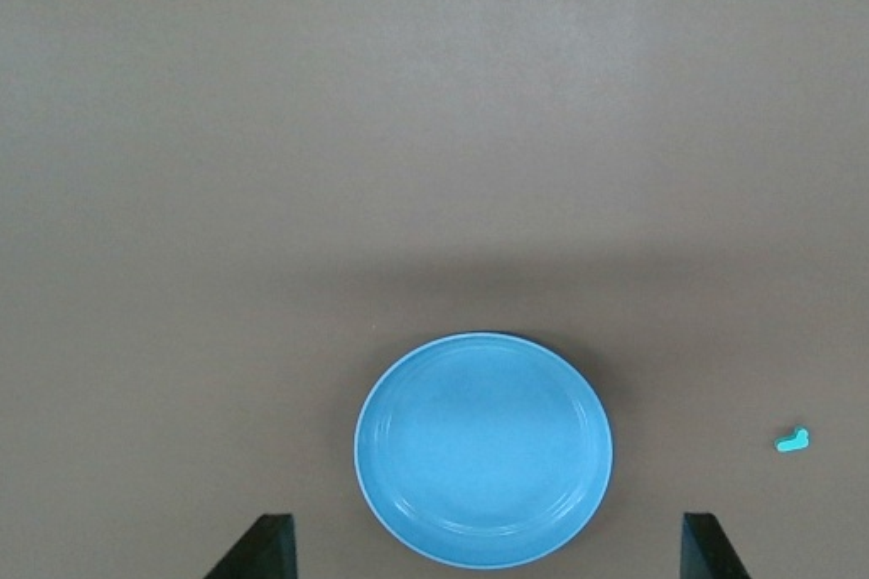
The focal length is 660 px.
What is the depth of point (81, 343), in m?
0.51
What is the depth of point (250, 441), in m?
0.52
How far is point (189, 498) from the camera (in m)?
0.54
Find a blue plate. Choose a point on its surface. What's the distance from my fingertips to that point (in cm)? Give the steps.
Where the fingertips would meet: pixel (490, 528), depth ~ 16.4 cm
Blue plate: pixel (483, 443), depth ~ 51.9 cm
Ahead = object depth - fingertip depth = 51.9 - 16.4 = 35.5 cm
Right of the fingertips ~ -2.8 cm
Down from the fingertips ~ 6.6 cm
Straight-line distance = sqrt(ahead**2 + right**2 + down**2) = sqrt(35.5**2 + (-2.8)**2 + 6.6**2) = 36.2 cm
